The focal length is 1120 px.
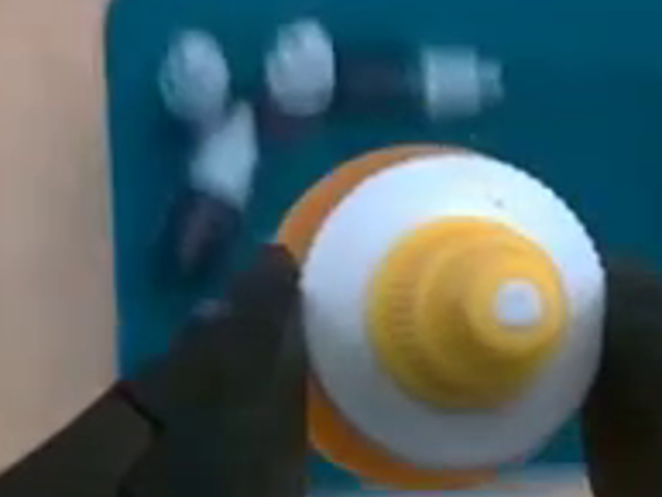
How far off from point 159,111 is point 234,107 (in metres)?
0.02

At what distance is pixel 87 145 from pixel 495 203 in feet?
0.75

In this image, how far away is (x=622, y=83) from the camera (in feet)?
1.11

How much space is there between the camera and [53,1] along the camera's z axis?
0.31 meters

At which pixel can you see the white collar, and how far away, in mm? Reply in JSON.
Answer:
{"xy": [331, 327], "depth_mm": 96}

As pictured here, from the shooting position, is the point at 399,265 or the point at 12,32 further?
the point at 12,32

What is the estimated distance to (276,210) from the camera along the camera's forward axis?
12.25 inches

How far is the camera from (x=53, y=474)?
66 millimetres

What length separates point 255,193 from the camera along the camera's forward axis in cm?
31.0

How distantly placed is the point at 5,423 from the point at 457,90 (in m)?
0.15

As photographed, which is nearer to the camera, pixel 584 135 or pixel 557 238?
pixel 557 238

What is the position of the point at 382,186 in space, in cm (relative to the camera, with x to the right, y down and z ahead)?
(0.5, -0.6, 9.9)

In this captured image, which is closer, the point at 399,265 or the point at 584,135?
the point at 399,265

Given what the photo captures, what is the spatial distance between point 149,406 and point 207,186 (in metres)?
0.22

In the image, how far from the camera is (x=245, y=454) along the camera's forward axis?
0.07 meters

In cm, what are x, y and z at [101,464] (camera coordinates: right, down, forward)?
(-1.3, 1.2, 6.6)

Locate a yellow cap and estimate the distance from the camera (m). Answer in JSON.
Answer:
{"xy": [433, 303], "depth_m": 0.091}

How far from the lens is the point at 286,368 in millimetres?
84

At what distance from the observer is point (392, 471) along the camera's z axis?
0.335 ft
